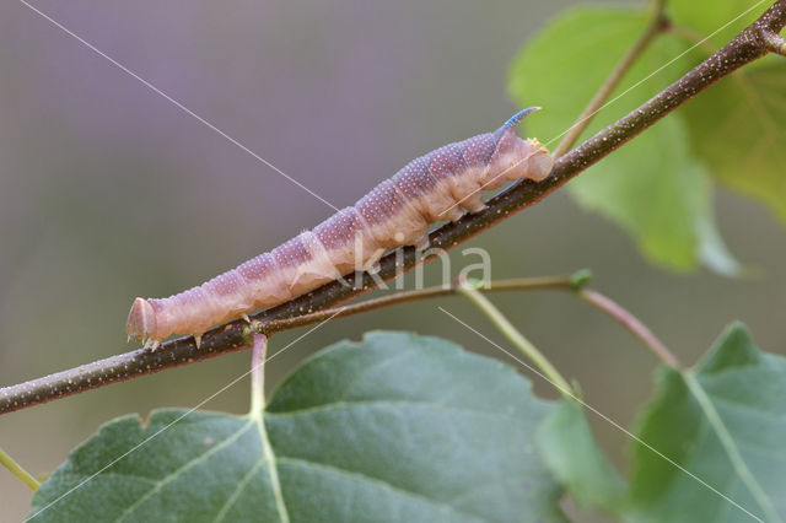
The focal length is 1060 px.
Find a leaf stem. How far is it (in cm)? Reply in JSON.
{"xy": [517, 339], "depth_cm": 12.3}
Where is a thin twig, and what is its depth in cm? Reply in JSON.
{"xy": [412, 297], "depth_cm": 12.7}
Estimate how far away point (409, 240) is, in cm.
15.0
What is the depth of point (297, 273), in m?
0.153
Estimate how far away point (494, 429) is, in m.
0.116
